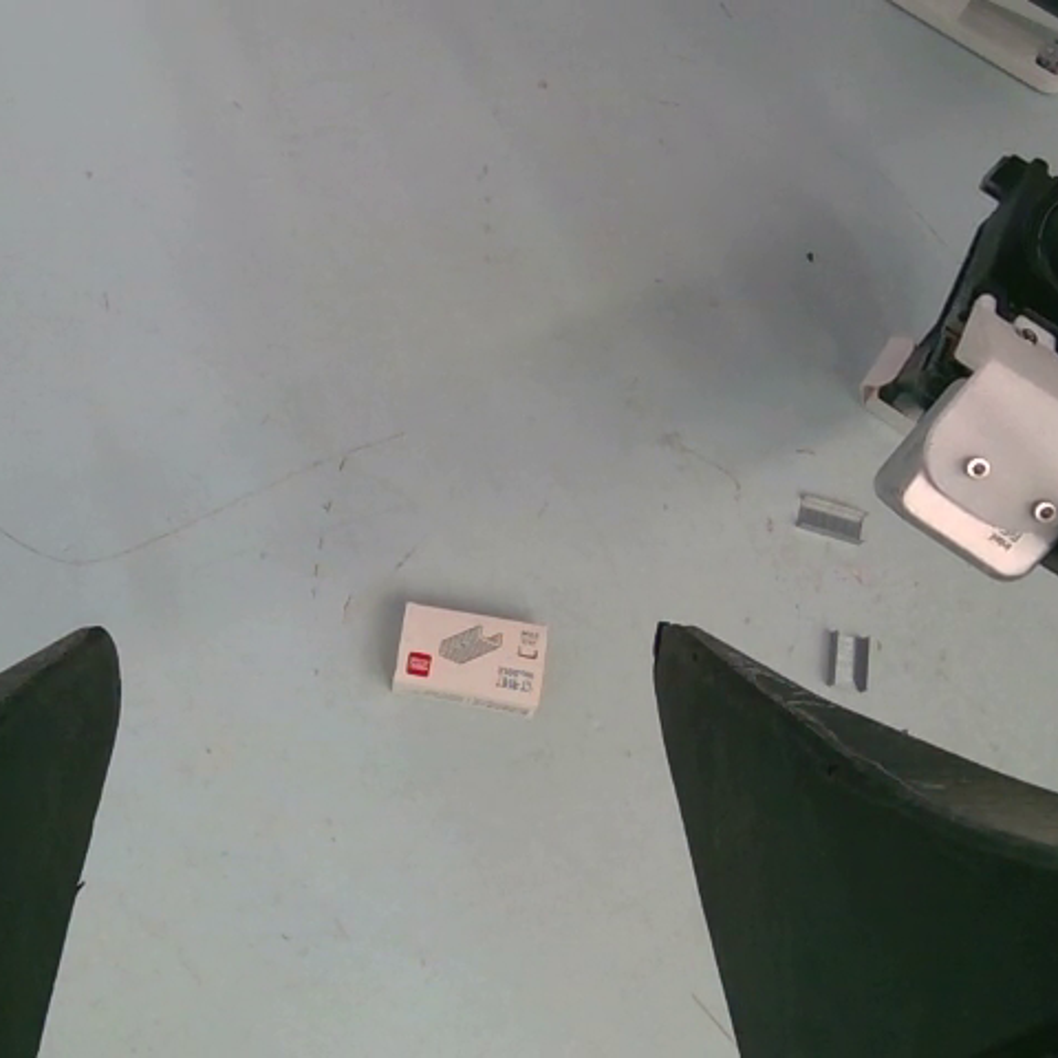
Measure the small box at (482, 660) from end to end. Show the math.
Real span ≈ 5.4 cm
Opposite edges: (401, 646), (544, 672)
Span in pixels = √((544 − 401)² + (672 − 646)²) = 145 px
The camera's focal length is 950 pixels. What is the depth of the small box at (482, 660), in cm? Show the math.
Depth = focal length × real span ÷ span in pixels = 950 × 5.4 ÷ 145 = 35.4 cm
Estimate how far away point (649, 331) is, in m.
0.411
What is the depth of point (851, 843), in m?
0.085
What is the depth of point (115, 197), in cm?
42.6
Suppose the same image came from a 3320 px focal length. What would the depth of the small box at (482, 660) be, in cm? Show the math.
Depth = focal length × real span ÷ span in pixels = 3320 × 5.4 ÷ 145 = 123.6 cm
